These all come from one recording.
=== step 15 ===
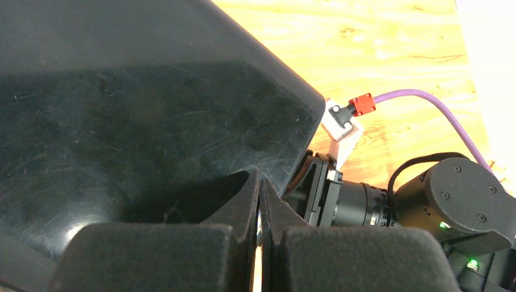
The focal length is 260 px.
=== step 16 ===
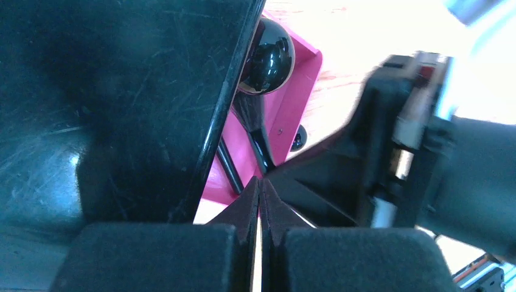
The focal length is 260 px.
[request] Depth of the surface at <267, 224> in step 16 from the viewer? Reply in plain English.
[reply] The scene depth at the surface at <267, 224> in step 16 is 80 mm.
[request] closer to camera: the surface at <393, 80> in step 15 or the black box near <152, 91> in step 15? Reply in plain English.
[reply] In the depth comparison of the surface at <393, 80> in step 15 and the black box near <152, 91> in step 15, the closer one is the black box near <152, 91> in step 15.
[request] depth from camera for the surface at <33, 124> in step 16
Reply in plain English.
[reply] Judging by eye, the surface at <33, 124> in step 16 is 75 mm from the camera.
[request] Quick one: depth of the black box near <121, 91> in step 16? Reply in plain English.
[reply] Seen from the camera, the black box near <121, 91> in step 16 lies at a depth of 81 mm.
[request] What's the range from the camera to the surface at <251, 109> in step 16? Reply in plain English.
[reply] The depth of the surface at <251, 109> in step 16 is 172 mm.
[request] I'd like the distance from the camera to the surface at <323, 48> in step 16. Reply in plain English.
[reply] From the lens, the surface at <323, 48> in step 16 is about 302 mm away.
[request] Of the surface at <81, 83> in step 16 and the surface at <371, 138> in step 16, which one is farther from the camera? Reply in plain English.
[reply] Of the surface at <371, 138> in step 16 and the surface at <81, 83> in step 16, the more remote from the camera is the surface at <371, 138> in step 16.
